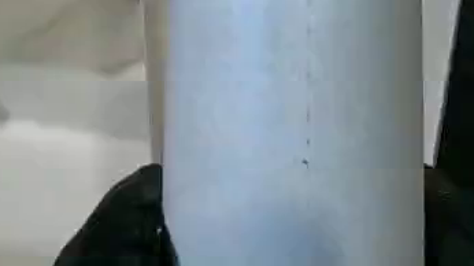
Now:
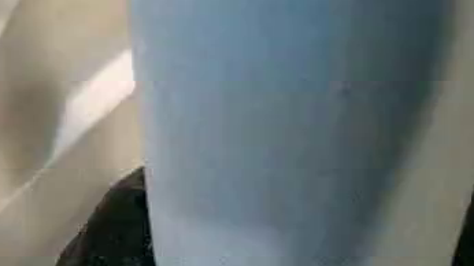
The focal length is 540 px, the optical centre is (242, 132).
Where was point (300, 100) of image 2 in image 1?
out of view
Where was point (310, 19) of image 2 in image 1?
out of view
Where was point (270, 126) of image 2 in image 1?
out of view
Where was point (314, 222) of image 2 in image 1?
out of view
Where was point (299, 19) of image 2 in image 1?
out of view
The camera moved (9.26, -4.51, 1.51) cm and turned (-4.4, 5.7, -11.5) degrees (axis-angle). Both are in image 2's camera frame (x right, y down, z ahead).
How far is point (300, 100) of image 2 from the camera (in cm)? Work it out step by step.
Match in image 1: out of view, so can't triangulate
Depth by eye: about 5.0 cm
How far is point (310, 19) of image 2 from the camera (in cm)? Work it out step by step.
Match in image 1: out of view, so can't triangulate
Depth by eye: about 4.6 cm
